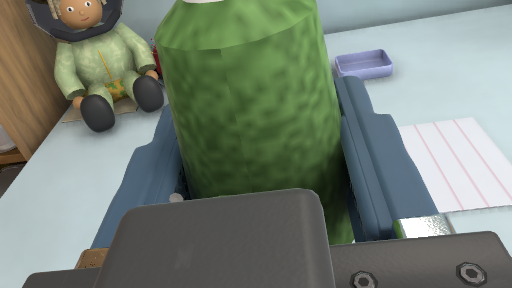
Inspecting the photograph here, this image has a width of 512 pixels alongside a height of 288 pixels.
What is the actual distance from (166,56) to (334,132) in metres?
0.053

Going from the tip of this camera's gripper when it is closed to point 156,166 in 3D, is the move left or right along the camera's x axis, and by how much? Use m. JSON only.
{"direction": "left", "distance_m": 0.035}

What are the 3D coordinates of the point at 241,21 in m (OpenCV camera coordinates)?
(-0.003, -0.029, 0.089)

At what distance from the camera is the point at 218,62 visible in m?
0.090

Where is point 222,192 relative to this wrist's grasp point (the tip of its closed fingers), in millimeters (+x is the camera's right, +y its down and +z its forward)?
(-14, 26, -45)

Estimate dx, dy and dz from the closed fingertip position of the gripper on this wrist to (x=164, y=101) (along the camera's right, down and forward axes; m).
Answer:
(-0.178, -0.070, 0.559)

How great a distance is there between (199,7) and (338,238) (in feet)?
0.280

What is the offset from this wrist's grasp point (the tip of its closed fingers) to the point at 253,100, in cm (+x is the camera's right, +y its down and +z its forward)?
(-0.4, 0.0, -6.3)

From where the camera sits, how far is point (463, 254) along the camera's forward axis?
2.62 inches

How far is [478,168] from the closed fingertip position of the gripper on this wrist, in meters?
0.386

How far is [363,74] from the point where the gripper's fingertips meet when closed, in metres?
0.526

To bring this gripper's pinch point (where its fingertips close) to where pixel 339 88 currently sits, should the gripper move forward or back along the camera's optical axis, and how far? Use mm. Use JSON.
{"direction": "back", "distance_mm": 19}

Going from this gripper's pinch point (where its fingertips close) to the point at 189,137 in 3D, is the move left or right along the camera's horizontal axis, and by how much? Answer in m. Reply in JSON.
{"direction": "left", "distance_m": 0.023}

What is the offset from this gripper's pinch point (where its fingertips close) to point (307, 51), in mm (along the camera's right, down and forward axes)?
(10, -13, -61)

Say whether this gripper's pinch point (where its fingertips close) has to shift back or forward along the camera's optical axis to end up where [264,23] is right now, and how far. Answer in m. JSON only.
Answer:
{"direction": "back", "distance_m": 0.068}

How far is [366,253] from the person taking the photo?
7.0 cm

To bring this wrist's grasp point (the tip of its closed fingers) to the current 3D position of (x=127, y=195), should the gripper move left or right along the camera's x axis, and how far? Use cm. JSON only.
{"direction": "left", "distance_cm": 4.1}

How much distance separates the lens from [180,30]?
9.4 cm

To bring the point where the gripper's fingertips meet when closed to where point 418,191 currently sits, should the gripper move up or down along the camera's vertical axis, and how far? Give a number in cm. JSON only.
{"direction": "down", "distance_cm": 2.3}

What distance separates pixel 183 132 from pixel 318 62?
0.043 metres
